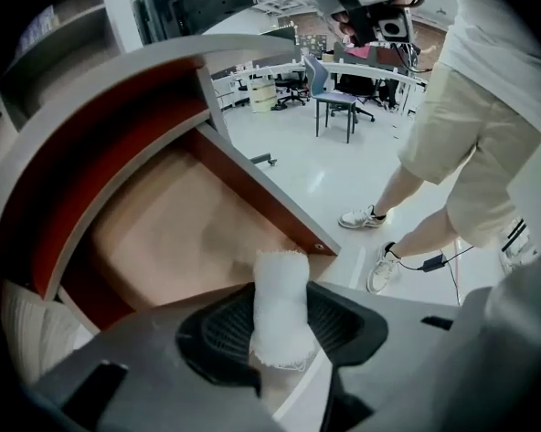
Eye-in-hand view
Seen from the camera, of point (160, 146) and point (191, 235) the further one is point (191, 235).
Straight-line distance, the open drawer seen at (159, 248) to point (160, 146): ten centimetres.
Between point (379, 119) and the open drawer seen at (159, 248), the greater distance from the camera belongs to point (379, 119).
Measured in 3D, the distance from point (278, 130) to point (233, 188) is one hundred seventy-eight centimetres.
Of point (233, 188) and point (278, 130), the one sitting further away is point (278, 130).
